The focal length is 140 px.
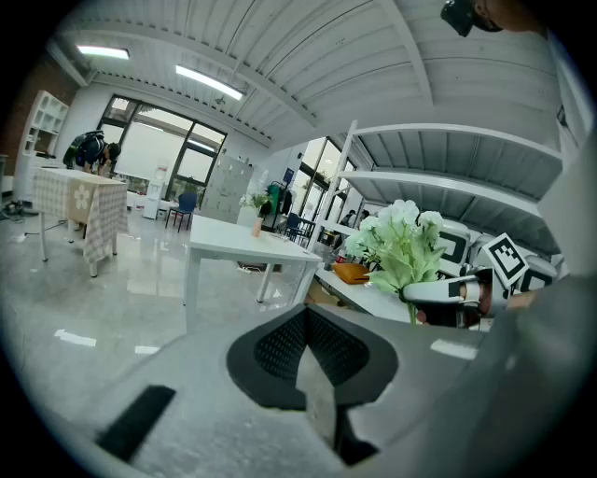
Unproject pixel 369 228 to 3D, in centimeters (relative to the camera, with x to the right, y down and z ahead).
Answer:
(12.1, -1.4, 23.4)

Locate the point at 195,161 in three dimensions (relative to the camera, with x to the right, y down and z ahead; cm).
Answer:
(-288.0, -202.5, 303.1)

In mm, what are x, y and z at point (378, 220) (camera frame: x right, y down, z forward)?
(134, -27, 228)

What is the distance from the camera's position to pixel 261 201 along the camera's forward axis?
0.918 metres

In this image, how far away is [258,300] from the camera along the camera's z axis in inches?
56.18

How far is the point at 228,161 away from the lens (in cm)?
294.9

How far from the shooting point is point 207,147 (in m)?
3.077

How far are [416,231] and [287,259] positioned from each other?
0.664m

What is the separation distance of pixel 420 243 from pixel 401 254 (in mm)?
38

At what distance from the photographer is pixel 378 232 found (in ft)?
0.743

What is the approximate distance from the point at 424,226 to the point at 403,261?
0.073 m

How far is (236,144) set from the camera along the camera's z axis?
10.624 feet

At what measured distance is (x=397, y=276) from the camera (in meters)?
0.188

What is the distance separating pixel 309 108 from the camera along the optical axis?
6.644ft

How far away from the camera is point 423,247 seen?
182mm
